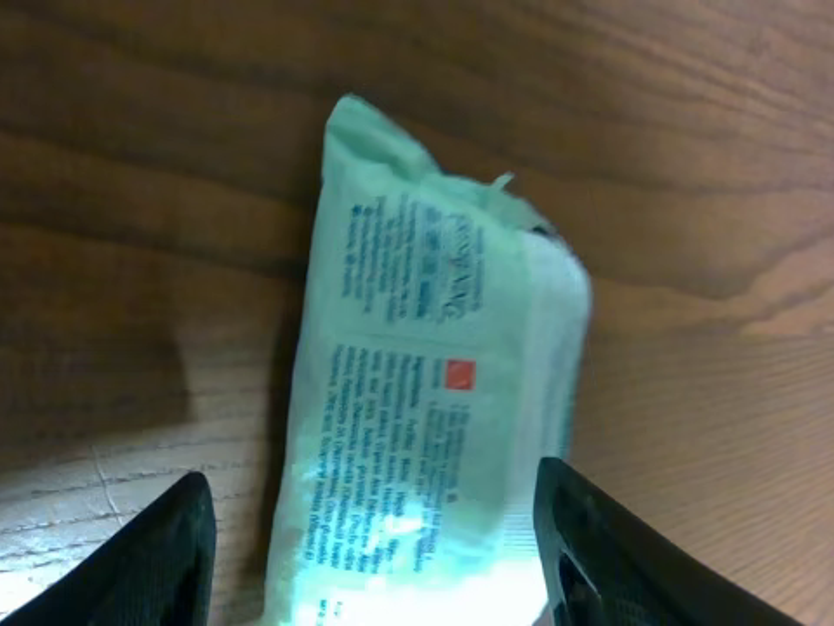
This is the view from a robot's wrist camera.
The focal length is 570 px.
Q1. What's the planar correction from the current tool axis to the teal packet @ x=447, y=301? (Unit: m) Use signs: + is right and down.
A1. +0.016, -0.029

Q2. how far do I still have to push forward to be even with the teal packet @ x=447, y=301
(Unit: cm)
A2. 2.4

